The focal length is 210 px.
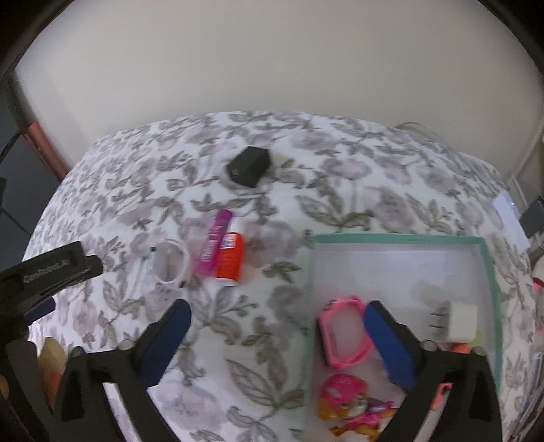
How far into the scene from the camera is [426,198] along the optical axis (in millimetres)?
241

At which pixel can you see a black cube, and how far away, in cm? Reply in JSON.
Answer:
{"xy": [250, 167], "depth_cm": 25.4}

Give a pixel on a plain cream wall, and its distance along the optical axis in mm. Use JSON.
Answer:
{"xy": [272, 61], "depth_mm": 306}

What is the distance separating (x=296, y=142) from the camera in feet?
1.034

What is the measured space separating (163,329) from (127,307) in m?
0.196

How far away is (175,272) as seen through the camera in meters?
0.226

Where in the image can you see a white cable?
[170,262]

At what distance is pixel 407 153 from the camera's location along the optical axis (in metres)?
0.286

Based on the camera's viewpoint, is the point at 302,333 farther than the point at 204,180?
No

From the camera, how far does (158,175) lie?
32.1cm

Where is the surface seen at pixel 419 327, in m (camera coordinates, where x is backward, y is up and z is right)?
(-0.164, -0.090, 0.148)

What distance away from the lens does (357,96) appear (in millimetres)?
326

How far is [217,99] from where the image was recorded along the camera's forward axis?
0.404m

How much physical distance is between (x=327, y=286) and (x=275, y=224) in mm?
94

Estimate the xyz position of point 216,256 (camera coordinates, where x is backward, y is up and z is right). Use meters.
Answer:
(-0.223, -0.019, -0.065)

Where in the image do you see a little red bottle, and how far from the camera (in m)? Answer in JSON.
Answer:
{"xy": [230, 256], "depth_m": 0.208}

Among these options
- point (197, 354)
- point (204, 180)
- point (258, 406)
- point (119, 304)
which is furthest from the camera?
point (204, 180)

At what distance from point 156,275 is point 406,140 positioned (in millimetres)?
453

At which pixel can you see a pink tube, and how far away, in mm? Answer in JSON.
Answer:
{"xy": [214, 247], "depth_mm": 225}

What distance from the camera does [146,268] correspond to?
232 millimetres

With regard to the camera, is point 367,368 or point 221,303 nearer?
point 367,368

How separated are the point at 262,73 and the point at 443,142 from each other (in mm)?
415
